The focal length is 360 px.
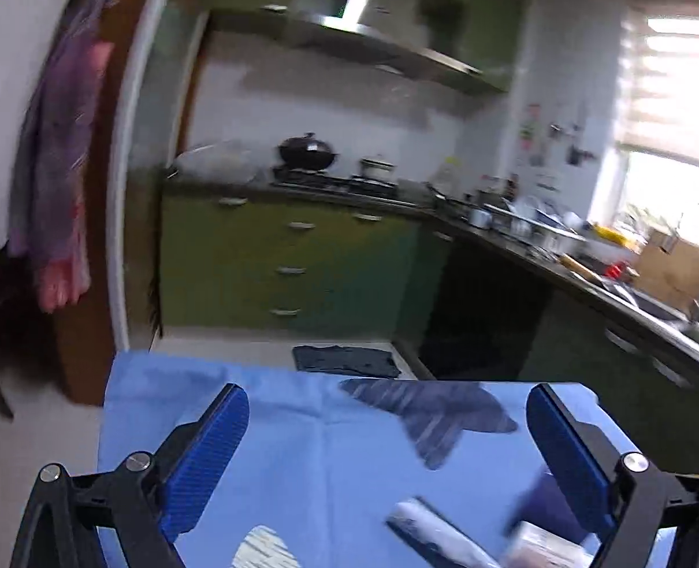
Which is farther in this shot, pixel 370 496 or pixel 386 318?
pixel 386 318

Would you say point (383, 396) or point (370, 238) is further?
point (370, 238)

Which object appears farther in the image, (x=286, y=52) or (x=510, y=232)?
(x=286, y=52)

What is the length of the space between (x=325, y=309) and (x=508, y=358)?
0.952 metres

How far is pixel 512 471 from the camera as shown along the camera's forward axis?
1.035 feet

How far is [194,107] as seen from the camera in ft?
5.562

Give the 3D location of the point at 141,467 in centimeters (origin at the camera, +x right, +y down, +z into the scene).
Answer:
(-5.0, 4.2, 6.4)

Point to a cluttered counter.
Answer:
(591, 272)

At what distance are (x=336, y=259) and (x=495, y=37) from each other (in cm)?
164.8

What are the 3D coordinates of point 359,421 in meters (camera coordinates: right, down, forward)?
(0.009, 0.147, 0.363)

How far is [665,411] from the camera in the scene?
58.3cm

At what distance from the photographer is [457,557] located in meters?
0.200

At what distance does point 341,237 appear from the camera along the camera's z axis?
1.695m

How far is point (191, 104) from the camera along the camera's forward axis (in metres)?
1.650

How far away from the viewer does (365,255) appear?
176.7cm

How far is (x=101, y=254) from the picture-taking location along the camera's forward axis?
879mm

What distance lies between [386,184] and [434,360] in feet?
3.207

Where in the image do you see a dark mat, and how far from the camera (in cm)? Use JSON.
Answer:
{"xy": [345, 360], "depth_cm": 178.8}

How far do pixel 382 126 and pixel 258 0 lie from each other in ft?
3.630
